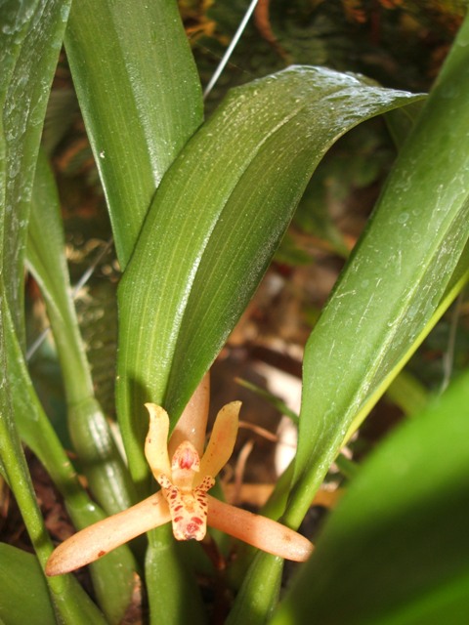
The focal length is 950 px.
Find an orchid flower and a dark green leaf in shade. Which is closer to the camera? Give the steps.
Orchid flower: pixel (183, 493), depth ≈ 23.3 cm
Dark green leaf in shade: pixel (223, 231), depth ≈ 25.7 cm
Compare the depths: 23.3 < 25.7
Closer to the camera: orchid flower
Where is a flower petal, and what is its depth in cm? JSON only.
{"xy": [107, 535], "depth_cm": 23.4}
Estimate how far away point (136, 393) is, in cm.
25.7
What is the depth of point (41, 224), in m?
0.307
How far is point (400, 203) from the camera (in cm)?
22.3
